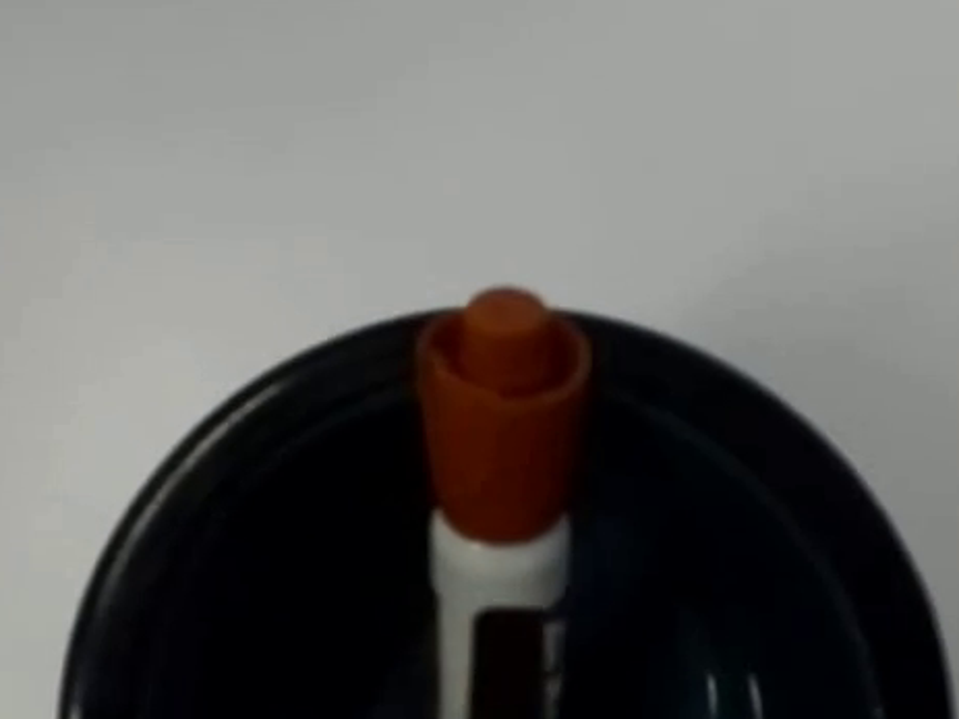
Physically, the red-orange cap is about 1 in in length.
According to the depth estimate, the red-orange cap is 6 in from the camera.
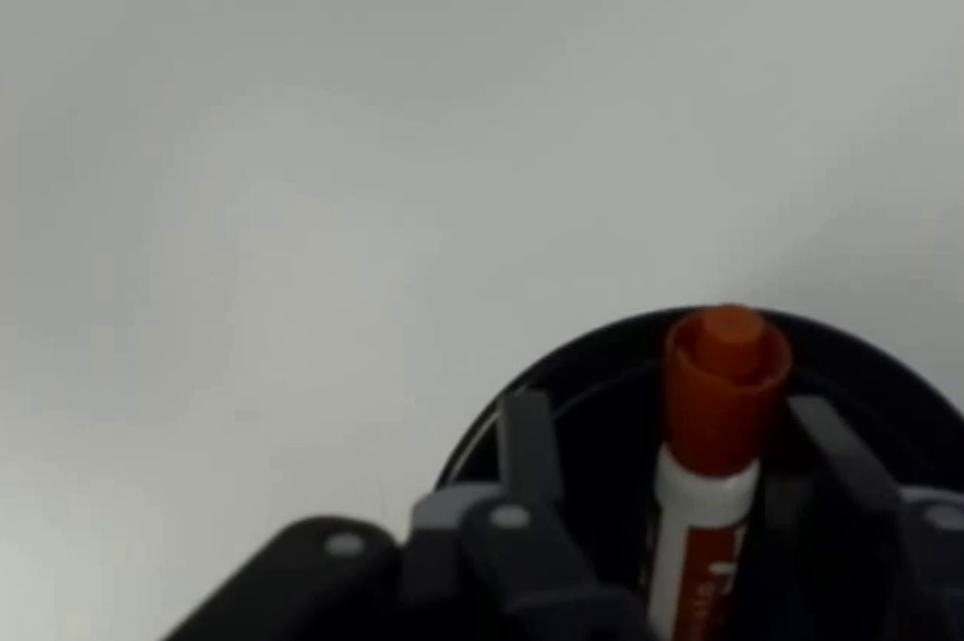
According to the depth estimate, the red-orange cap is 7 in from the camera.
